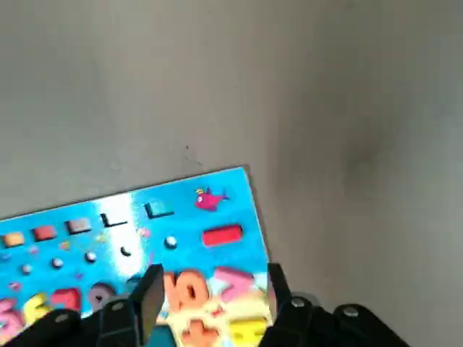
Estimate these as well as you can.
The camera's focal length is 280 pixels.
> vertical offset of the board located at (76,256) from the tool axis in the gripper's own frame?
Down by 36 mm.
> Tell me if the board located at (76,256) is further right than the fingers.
No.
